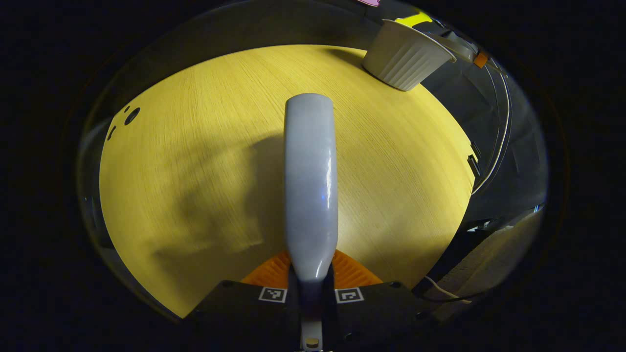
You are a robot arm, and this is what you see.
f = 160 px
depth check: pixel (324, 249) beyond the pale wooden desk near (195, 146)?
1) Yes 2) No
2)
depth check: pixel (253, 281) beyond pixel (304, 84)?
1) No 2) Yes
1)
depth check: pixel (220, 278) beyond pixel (314, 263)?
1) No 2) Yes
2)
depth check: pixel (420, 181) beyond pixel (236, 161)?
1) No 2) Yes
2)
